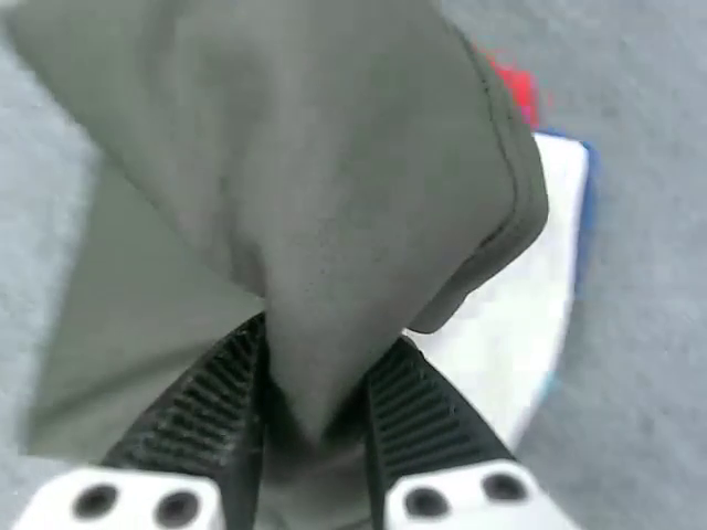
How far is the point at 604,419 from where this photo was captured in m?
0.268

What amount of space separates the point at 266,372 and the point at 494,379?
0.145 metres

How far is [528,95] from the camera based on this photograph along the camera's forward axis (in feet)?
0.831

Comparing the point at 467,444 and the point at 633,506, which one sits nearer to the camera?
the point at 467,444

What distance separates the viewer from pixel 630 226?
0.262 meters

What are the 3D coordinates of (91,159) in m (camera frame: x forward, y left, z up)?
(0.248, 0.126, 0.048)

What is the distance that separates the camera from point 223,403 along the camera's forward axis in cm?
9.6

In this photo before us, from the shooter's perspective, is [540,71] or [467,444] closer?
[467,444]

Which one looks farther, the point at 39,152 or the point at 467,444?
the point at 39,152

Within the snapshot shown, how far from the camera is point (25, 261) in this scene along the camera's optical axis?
0.248m

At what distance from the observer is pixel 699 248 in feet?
0.864

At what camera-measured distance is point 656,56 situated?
0.841 feet

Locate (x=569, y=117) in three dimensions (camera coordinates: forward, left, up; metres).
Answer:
(0.258, -0.114, 0.071)

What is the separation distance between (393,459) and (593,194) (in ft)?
0.732

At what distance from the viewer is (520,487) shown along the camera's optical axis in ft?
0.253

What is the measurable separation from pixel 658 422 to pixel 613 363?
42mm

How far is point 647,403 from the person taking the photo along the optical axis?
269mm

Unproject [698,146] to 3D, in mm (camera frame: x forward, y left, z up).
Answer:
(260, -182, 57)

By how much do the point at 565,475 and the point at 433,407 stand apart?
218 mm

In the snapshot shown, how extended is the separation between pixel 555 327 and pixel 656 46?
0.506 feet

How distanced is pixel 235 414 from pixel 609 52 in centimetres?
26.0
